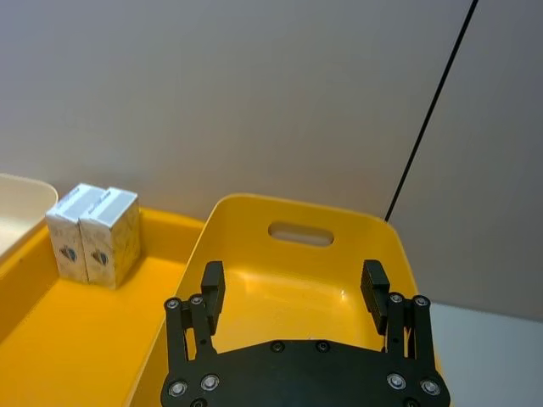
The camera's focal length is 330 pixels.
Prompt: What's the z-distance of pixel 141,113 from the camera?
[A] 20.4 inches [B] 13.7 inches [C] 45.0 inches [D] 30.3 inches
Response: B

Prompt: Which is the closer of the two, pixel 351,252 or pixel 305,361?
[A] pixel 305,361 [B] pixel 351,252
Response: A

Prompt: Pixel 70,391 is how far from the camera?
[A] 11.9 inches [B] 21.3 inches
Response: A

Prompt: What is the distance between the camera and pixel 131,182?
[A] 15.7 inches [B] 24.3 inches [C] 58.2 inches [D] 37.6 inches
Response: A

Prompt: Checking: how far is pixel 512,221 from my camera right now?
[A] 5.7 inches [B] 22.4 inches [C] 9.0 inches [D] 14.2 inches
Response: D

